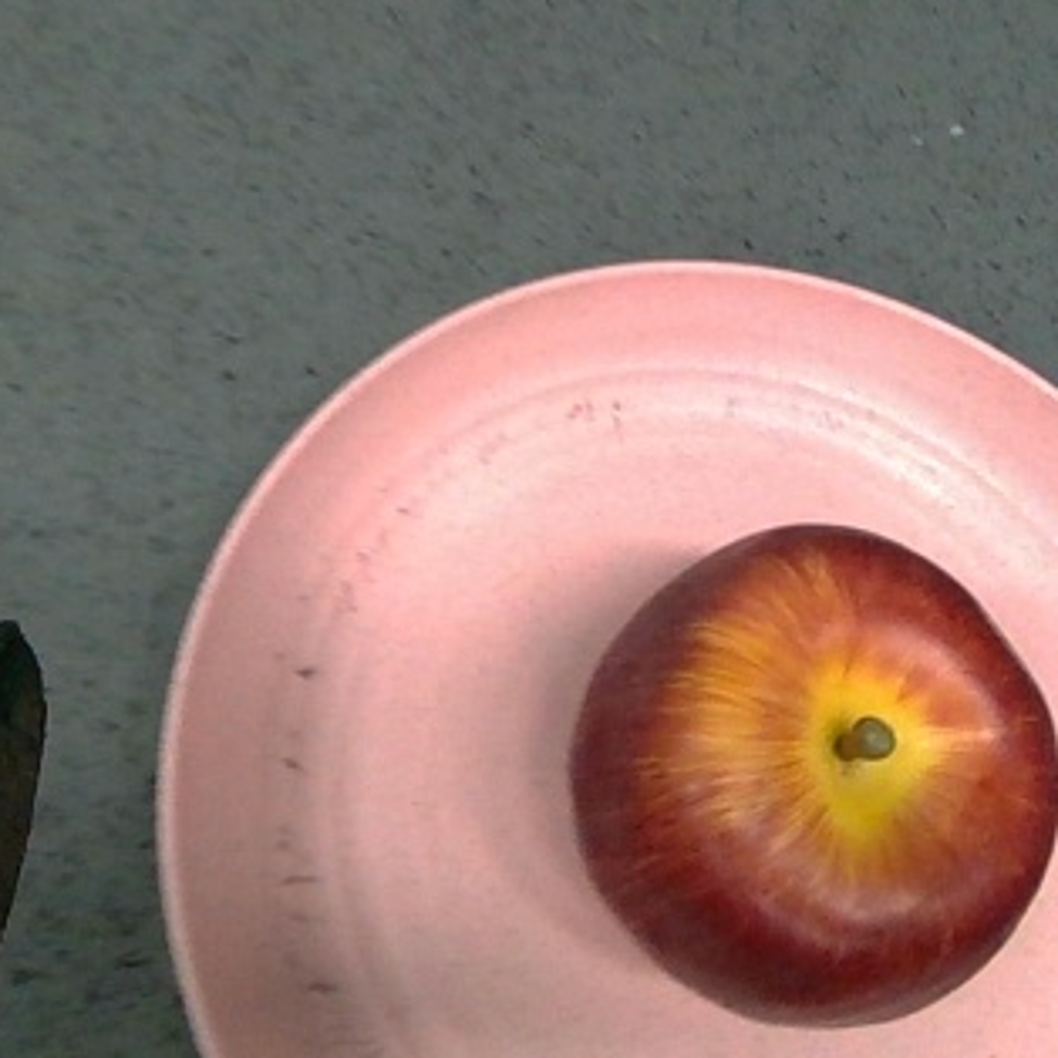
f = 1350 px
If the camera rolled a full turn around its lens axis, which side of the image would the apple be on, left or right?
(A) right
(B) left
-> A
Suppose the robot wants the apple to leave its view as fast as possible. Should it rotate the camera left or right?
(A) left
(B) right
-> A
